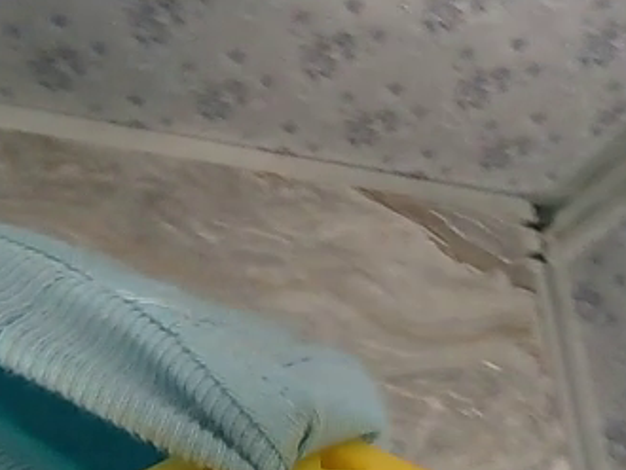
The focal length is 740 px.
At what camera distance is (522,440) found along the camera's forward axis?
51.5cm

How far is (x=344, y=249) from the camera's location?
54.0cm

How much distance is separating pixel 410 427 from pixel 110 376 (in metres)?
0.43

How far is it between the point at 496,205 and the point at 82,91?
34.1 centimetres

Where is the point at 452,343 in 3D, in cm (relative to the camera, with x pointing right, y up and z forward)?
(9.7, -7.6, 53.3)

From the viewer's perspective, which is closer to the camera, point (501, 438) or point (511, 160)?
point (501, 438)

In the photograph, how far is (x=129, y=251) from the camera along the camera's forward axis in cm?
48.1

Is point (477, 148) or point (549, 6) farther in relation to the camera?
point (477, 148)

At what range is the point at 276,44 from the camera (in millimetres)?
478

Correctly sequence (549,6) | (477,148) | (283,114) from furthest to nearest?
(477,148), (283,114), (549,6)

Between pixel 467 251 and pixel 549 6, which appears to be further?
pixel 467 251

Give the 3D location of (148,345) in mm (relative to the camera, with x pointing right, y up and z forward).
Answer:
(-19, -12, 84)

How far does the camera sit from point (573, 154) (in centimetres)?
59.9

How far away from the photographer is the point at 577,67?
0.51 metres

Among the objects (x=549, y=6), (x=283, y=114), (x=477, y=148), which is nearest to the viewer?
(x=549, y=6)

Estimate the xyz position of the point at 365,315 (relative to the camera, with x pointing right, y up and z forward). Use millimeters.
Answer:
(35, -55, 520)

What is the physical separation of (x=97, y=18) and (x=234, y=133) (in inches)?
5.62

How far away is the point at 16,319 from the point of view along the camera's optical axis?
0.08m

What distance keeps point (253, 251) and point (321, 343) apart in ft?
0.26

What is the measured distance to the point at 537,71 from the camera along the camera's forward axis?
511mm

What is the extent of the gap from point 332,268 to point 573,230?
0.23m

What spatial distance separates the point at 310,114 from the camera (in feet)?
1.78

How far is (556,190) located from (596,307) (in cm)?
10.1
